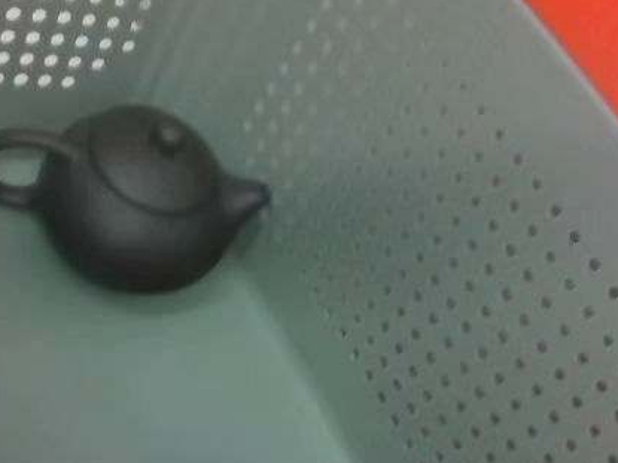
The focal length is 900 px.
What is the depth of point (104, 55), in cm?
35.9
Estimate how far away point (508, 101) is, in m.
0.277
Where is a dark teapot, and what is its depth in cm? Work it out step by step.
Pixel: (133, 195)
Opposite edges: (59, 252), (170, 116)
Size in the image = √((170 − 59)² + (252 − 116)²) = 176 px
Physical size ≈ 6.9 cm
Depth = focal length × physical size ÷ size in the image = 900 × 6.9 ÷ 176 = 35.3 cm
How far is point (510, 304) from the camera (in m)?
0.294
